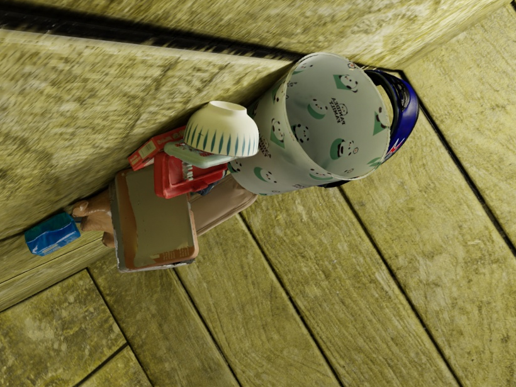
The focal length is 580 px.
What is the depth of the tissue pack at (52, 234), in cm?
110.3
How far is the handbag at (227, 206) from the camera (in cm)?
146.0
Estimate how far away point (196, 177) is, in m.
0.893
